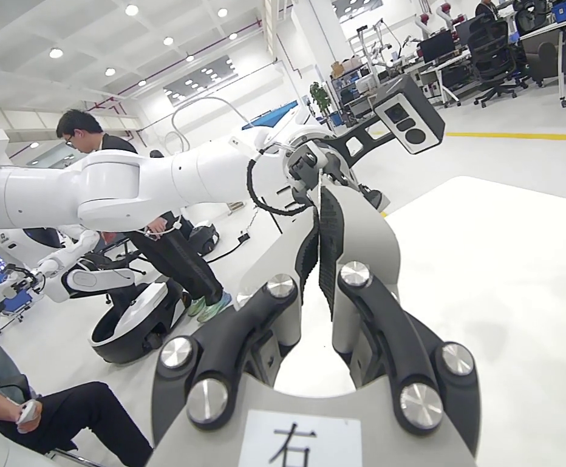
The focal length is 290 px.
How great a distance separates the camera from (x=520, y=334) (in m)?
0.304

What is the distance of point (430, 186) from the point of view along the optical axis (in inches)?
94.76

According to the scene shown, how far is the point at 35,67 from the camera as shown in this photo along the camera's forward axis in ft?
14.208

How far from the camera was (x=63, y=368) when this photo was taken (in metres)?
2.706

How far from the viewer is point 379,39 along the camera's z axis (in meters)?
5.392

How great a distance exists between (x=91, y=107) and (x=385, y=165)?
20.768 feet

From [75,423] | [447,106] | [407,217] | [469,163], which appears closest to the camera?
[407,217]

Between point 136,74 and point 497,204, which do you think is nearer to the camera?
point 497,204

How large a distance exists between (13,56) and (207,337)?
599.1 centimetres

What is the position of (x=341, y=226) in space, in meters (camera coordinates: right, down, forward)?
(0.021, -0.002, 0.102)

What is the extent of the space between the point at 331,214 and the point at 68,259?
6.861 feet

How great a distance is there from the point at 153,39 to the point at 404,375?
6732 millimetres

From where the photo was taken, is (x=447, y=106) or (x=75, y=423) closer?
(x=75, y=423)

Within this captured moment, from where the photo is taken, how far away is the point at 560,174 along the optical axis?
5.353 ft

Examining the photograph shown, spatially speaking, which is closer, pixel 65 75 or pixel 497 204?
pixel 497 204

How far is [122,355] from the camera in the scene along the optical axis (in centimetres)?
219.8

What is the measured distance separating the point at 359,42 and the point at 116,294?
20.342 feet

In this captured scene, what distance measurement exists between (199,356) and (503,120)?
388.5 centimetres

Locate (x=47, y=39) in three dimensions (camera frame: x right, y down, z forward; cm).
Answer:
(-343.6, -279.1, 392.0)

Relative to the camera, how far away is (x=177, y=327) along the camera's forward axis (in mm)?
2400

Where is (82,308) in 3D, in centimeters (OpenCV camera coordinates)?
(-257.2, 97.5, 388.3)

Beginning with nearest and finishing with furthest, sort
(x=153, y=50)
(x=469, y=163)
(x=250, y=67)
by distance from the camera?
(x=469, y=163) → (x=153, y=50) → (x=250, y=67)

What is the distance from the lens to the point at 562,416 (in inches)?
8.92
